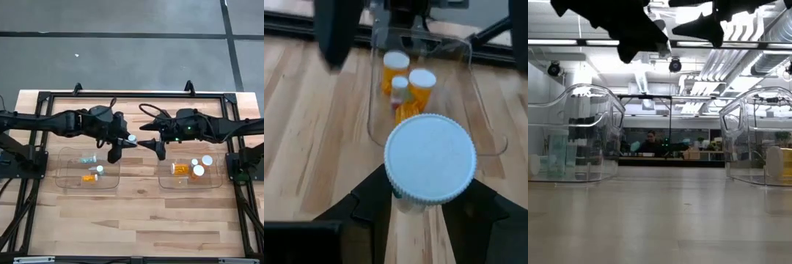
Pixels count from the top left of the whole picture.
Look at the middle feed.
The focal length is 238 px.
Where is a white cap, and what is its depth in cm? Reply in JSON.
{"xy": [430, 158], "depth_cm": 7.1}
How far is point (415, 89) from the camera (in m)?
0.390
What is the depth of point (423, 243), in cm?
30.1
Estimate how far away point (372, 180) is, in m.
0.084
